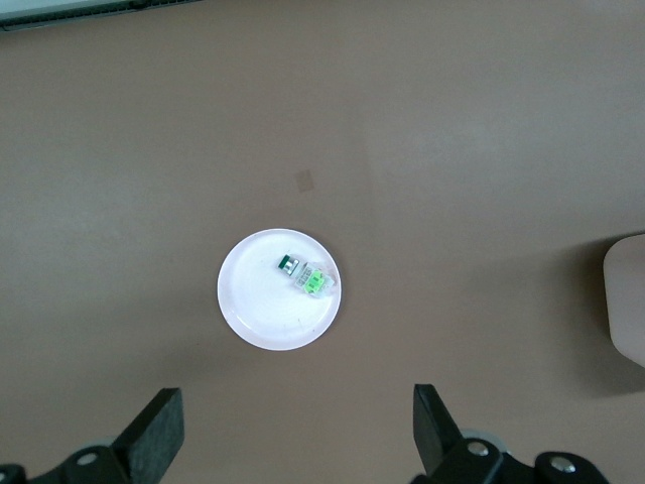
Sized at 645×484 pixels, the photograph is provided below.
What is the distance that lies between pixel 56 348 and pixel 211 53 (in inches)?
20.04

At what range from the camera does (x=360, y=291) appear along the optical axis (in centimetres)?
60.5

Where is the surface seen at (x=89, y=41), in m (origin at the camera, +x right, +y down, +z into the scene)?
(-0.349, -0.302, 0.571)

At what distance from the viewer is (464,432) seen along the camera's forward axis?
62.5 cm

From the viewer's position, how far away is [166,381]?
1.997ft

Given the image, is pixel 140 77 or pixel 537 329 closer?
pixel 140 77

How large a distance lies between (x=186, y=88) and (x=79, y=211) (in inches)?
9.75

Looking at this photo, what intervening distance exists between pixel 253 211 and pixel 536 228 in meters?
0.438

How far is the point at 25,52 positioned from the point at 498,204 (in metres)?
0.741

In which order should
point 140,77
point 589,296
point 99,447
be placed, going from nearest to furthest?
point 99,447
point 140,77
point 589,296

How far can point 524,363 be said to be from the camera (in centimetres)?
61.9

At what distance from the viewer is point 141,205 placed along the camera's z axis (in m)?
0.589

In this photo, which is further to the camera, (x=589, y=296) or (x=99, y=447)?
(x=589, y=296)

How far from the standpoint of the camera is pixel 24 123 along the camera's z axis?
577mm

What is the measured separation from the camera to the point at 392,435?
622mm

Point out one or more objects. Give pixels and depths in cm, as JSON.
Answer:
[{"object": "box", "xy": [629, 308], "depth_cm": 53.8}, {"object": "component", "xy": [305, 276], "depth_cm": 57.4}]

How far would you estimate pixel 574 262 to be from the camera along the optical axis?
1.998 feet

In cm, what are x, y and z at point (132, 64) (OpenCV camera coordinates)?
(-28.7, -27.0, 57.4)
